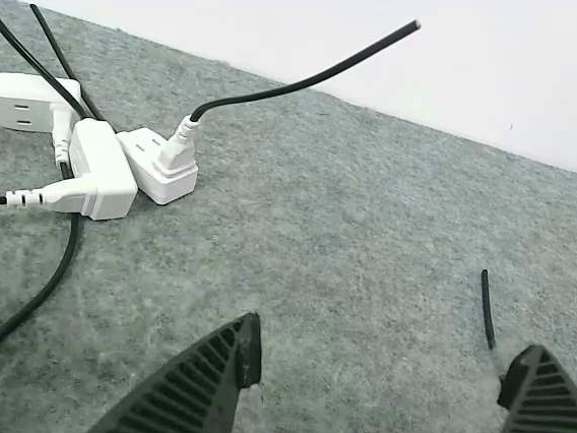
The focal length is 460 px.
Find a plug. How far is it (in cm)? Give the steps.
Pixel: (19, 101)
Edges: (15, 128), (23, 73)
Size in pixels = √((23 − 15)² + (128 − 73)²) = 56 px
True size ≈ 3.1 cm
Distance from the camera = focal length × true size ÷ size in pixels = 460 × 3.1 ÷ 56 = 25.5 cm
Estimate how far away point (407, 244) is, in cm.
29.7
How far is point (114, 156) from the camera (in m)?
0.240
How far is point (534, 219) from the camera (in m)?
0.360
